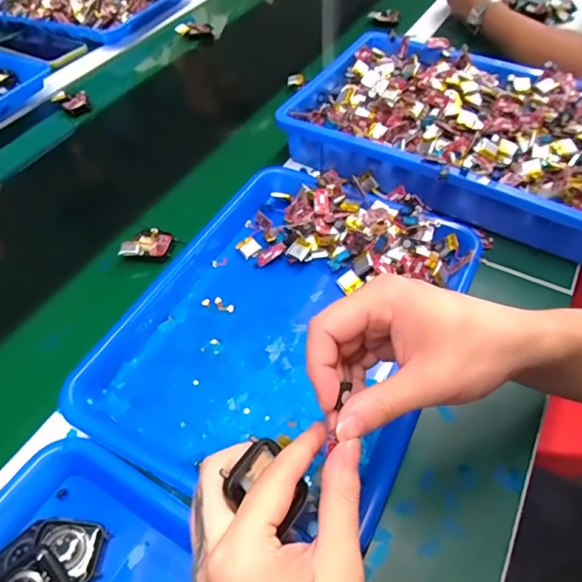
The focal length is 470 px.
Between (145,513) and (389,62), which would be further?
(389,62)

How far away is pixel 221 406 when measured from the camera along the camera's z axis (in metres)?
0.37

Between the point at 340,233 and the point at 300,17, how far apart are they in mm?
1144

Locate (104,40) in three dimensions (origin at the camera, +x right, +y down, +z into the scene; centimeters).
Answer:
(-30.4, -40.9, 76.9)

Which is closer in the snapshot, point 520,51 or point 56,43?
point 520,51

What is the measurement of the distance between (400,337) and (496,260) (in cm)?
26.5

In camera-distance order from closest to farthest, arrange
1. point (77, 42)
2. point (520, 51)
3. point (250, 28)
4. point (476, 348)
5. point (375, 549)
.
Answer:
point (476, 348) → point (375, 549) → point (520, 51) → point (77, 42) → point (250, 28)

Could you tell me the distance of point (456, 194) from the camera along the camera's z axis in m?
0.46

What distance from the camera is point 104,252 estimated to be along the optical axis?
1.70 m

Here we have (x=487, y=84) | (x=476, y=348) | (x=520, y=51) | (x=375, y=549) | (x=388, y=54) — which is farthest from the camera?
(x=520, y=51)

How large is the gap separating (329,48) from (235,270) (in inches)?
46.78

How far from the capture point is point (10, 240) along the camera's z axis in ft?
5.01

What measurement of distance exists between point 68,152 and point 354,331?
154.0cm

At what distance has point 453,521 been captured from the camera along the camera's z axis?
1.049ft

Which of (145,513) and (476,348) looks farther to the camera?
(145,513)

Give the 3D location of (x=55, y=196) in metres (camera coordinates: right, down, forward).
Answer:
(-0.780, -0.311, 1.558)

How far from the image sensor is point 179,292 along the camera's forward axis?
1.442ft

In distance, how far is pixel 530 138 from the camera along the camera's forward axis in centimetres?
49.2

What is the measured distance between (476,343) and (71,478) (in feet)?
0.96

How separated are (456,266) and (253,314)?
0.19m

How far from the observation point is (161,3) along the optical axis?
0.81 metres

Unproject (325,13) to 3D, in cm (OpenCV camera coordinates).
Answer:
(9.9, -79.0, 133.1)

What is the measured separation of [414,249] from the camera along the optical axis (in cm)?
44.0
